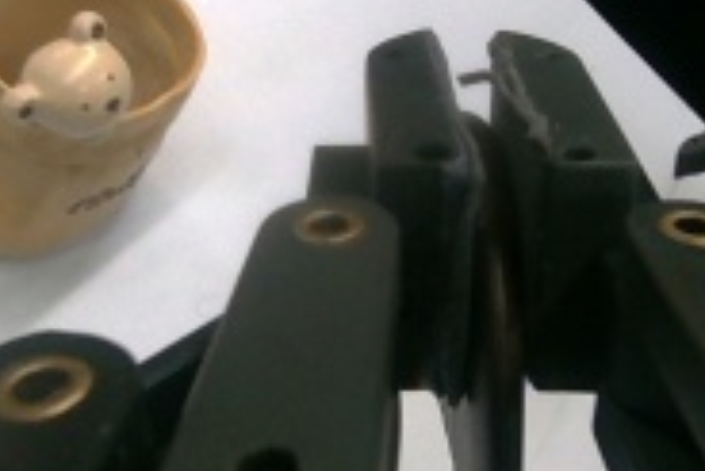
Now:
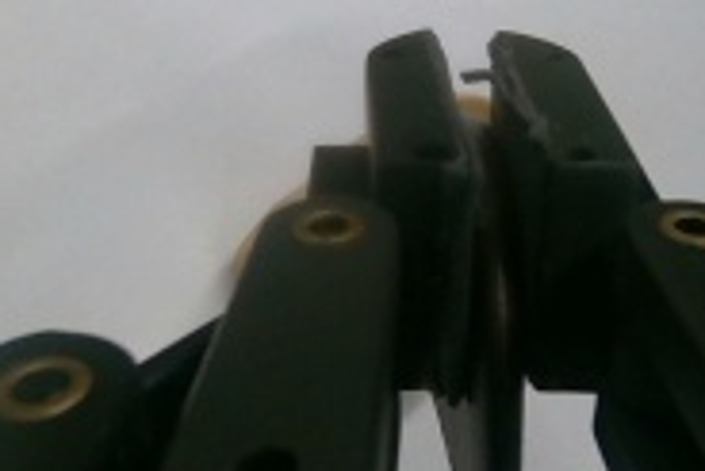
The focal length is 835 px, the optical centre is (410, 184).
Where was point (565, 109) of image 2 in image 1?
on the gripper
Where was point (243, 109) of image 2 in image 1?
out of view
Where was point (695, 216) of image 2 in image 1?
on the gripper
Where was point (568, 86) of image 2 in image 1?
on the gripper
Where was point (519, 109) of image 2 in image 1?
on the gripper
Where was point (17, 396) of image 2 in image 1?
on the gripper
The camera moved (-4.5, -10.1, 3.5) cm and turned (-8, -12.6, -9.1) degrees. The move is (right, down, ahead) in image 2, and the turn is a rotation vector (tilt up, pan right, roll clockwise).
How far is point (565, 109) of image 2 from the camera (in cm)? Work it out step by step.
Match in image 1: it moves with the camera, so can't triangulate
Depth by eye ~ 9.8 cm
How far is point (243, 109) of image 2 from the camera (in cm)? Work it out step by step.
Match in image 1: out of view, so can't triangulate
Depth by eye ~ 28.9 cm
